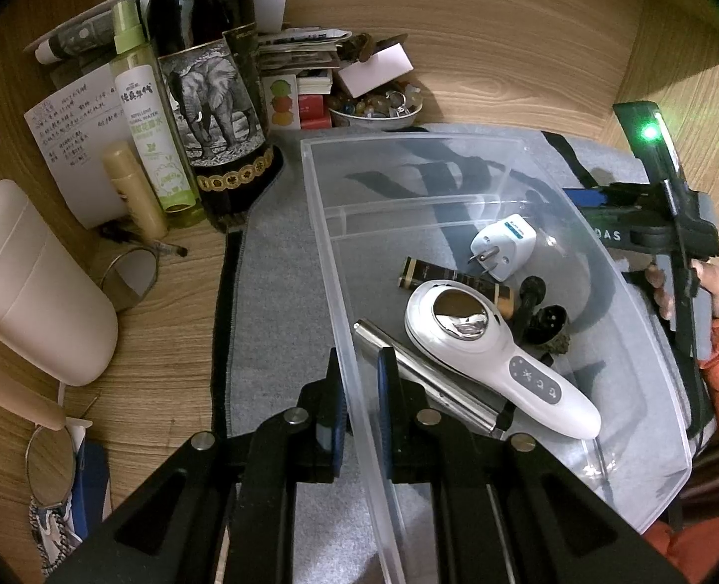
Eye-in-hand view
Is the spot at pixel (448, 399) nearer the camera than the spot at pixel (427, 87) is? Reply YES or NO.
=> YES.
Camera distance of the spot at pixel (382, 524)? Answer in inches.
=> 3.0
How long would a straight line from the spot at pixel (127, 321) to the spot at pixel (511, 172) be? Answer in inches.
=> 12.8
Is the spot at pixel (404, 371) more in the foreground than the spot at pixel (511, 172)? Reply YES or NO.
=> YES.
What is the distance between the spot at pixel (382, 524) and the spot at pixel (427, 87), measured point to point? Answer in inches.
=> 16.8
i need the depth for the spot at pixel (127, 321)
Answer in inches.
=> 7.6
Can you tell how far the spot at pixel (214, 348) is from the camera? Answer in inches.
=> 7.3
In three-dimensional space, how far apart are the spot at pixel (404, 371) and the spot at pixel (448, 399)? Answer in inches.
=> 1.1
